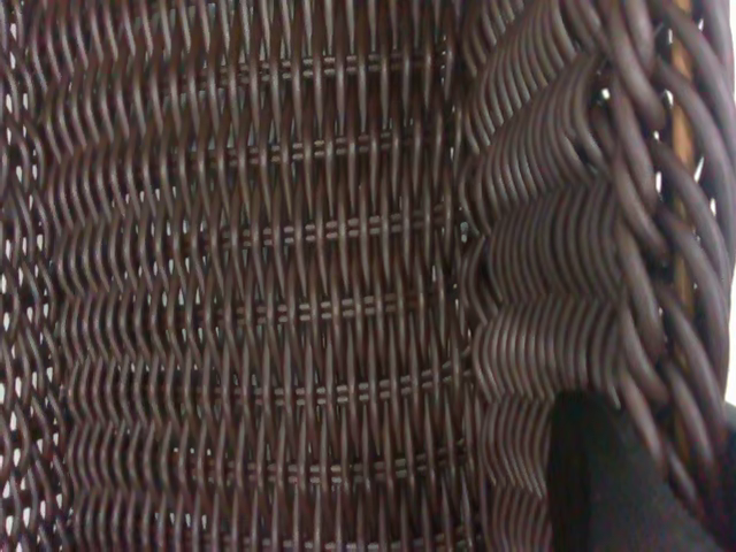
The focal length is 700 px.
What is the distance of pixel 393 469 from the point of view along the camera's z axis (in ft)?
0.692

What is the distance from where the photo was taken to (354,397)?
215mm

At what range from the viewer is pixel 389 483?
211mm

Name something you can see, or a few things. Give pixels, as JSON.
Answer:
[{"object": "dark weave", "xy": [254, 289]}]
